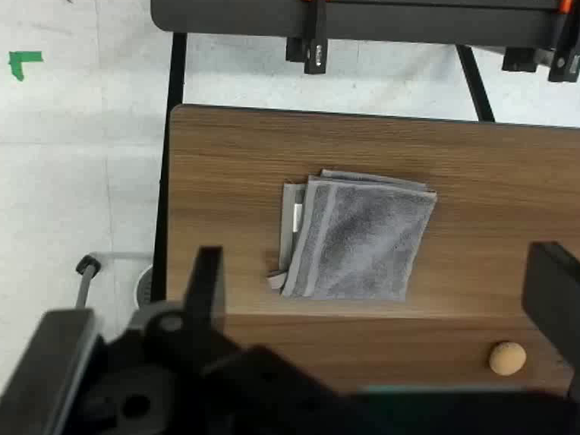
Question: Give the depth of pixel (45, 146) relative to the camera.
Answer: 135.1 centimeters

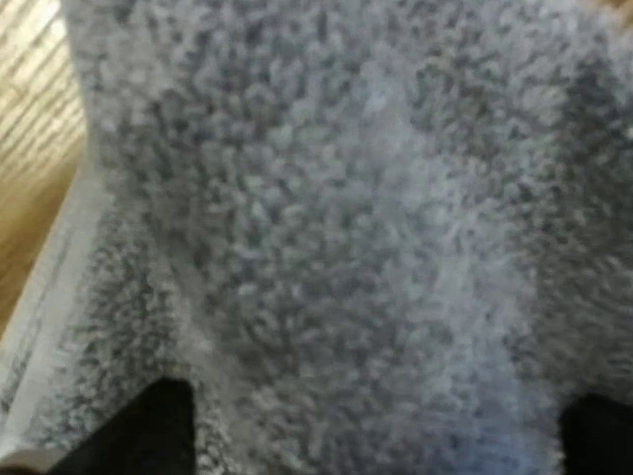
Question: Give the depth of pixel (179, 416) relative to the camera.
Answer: 12.5 centimeters

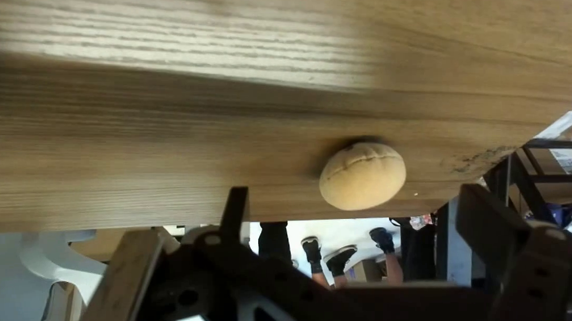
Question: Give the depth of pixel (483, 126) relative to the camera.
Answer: 22.2 centimeters

